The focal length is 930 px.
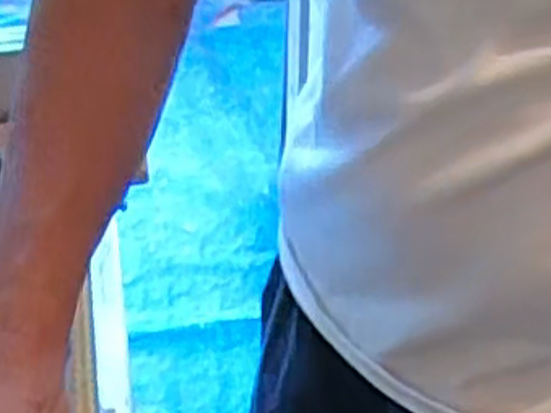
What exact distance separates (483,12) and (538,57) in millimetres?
35

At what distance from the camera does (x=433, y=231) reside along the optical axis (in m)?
0.533

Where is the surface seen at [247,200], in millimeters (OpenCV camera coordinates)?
(-64, -13, 2107)

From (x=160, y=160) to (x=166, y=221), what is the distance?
22.2cm

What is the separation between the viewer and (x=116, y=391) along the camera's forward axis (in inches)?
25.54

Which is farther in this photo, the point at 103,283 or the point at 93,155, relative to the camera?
the point at 103,283

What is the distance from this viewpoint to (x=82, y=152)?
0.528 m

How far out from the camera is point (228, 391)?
169.3 cm

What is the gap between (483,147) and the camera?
1.601 ft

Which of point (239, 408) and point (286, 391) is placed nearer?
point (286, 391)

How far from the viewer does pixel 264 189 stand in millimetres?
2142

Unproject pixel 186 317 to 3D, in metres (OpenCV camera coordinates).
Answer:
(-0.179, 0.222, 1.840)

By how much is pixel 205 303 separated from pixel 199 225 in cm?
22.9

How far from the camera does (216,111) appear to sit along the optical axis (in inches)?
94.78

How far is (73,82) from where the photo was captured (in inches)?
20.49

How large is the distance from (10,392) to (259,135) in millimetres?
1891

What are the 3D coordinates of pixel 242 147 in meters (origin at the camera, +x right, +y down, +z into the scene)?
(-0.081, -0.145, 2.276)

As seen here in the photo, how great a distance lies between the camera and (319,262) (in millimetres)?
651

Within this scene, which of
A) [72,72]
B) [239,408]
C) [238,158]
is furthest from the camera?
[238,158]

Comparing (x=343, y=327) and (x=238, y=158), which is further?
(x=238, y=158)

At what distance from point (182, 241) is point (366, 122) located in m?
1.492

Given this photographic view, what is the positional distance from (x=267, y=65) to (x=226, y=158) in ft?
1.376

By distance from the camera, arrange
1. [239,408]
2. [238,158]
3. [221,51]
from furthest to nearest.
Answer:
1. [221,51]
2. [238,158]
3. [239,408]
